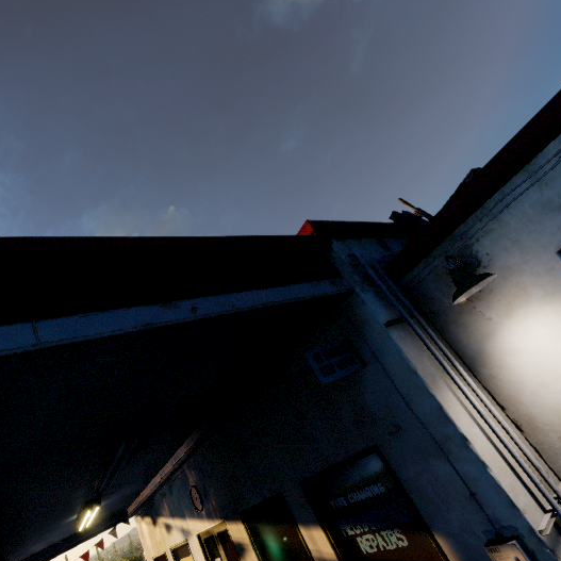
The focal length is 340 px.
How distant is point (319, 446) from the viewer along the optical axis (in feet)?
14.8

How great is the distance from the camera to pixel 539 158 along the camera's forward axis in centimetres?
334

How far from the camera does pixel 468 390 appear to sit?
3642 mm

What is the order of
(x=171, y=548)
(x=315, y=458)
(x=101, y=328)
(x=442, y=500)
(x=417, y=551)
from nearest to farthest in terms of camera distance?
1. (x=101, y=328)
2. (x=442, y=500)
3. (x=417, y=551)
4. (x=315, y=458)
5. (x=171, y=548)

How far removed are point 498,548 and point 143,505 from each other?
1123 cm

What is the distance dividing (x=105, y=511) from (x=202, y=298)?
11.0 m

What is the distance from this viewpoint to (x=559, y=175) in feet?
10.6

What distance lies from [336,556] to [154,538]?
8.94 metres

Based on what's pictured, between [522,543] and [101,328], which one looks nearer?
[101,328]

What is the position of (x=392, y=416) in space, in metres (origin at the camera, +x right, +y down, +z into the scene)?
(1.21, 1.50, 3.65)

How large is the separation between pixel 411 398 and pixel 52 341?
3210 millimetres

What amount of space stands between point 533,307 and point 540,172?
1.27 metres

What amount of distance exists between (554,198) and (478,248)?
74 centimetres

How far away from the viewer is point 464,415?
10.9ft

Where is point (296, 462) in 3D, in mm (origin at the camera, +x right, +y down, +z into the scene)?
(230, 2716, 4881)

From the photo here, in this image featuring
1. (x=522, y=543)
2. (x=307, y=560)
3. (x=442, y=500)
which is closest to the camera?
(x=522, y=543)

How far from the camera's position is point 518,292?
352 centimetres

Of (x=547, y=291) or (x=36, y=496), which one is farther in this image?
(x=36, y=496)

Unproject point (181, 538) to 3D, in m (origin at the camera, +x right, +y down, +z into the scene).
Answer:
(-2.67, 6.95, 8.61)

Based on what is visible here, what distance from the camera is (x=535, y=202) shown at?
11.1 feet

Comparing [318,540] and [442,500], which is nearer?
[442,500]

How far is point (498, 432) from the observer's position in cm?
319

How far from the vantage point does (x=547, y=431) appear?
3.41 metres
